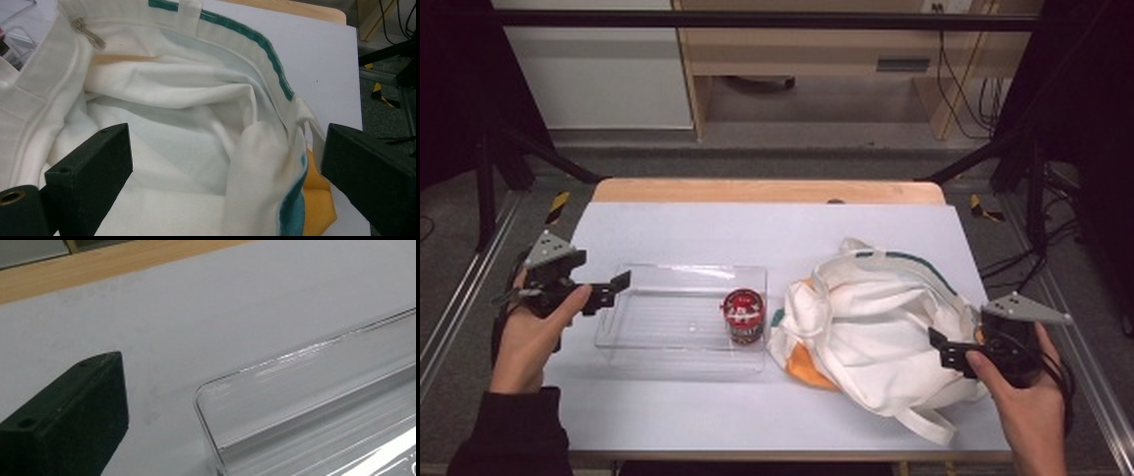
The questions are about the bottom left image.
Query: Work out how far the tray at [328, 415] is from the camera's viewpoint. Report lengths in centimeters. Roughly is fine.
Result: 24 cm
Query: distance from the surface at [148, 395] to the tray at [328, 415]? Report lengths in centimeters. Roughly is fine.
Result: 14 cm
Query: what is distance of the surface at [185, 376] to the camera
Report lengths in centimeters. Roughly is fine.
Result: 27 cm
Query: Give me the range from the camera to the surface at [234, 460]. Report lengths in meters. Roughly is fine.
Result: 0.23 m
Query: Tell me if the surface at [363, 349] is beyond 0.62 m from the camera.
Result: No
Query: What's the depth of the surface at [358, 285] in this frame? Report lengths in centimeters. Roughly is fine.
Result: 34 cm
